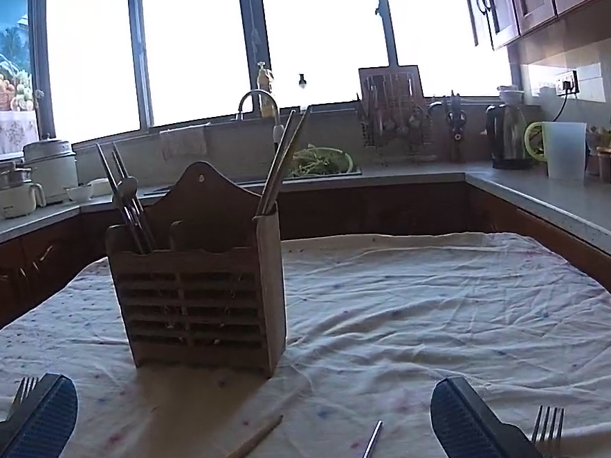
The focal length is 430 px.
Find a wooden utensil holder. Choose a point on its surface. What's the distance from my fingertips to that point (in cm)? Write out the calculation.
Where the fingertips would meet: pixel (255, 370), depth ≈ 12.9 cm
Wooden utensil holder: pixel (209, 301), depth ≈ 36.1 cm
Ahead = object depth - fingertip depth = 36.1 - 12.9 = 23.2 cm
Right of the fingertips ≈ -3.7 cm
Down from the fingertips ≈ 0.5 cm
Distance = √(ahead² + right² + down²) = √(23.2² + (-3.7)² + 0.5²) = 23.5 cm
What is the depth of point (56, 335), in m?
0.492
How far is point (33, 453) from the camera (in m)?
0.079
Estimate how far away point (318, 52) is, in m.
1.938
